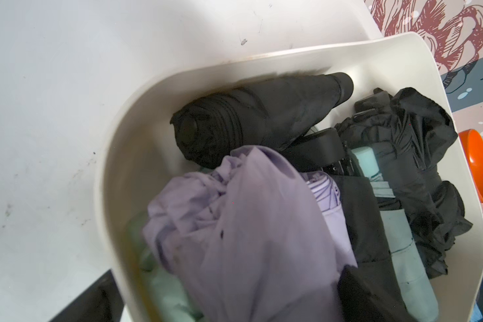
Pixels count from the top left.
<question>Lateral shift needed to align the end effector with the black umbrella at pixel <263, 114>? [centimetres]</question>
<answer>1.7 centimetres right.</answer>
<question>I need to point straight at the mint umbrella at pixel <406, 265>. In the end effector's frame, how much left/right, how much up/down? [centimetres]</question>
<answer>15.4 centimetres right, then 8.7 centimetres down.</answer>
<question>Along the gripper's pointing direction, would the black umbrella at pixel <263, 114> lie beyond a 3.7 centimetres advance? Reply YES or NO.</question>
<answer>YES.</answer>
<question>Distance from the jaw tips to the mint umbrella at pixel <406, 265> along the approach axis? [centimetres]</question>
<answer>7.1 centimetres.</answer>
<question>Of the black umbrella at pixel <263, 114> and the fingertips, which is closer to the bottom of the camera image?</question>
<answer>The fingertips.</answer>
